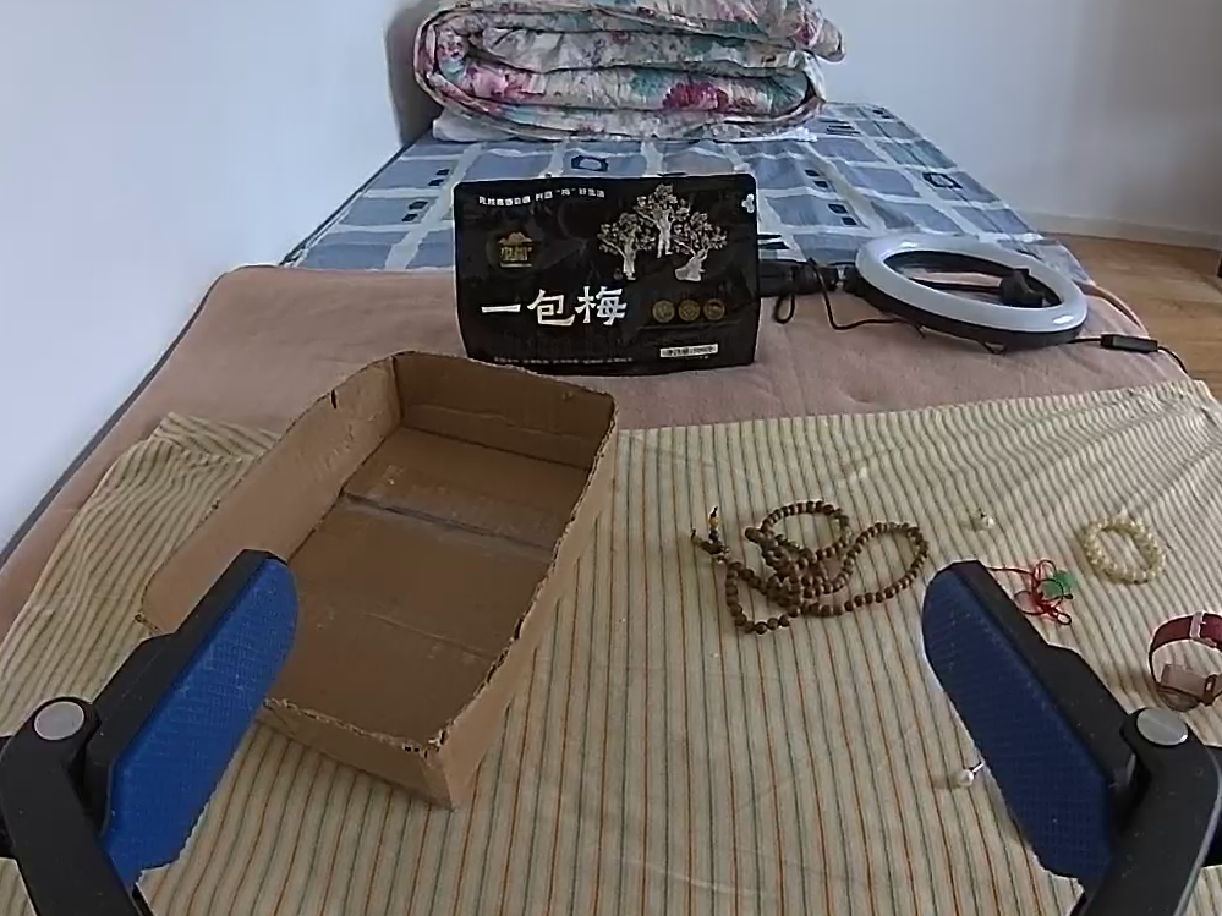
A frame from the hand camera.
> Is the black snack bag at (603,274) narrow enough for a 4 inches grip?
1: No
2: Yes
1: No
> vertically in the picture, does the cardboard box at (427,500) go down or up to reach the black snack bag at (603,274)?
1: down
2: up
2: up
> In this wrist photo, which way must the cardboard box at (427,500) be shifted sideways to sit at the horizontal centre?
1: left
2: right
2: right
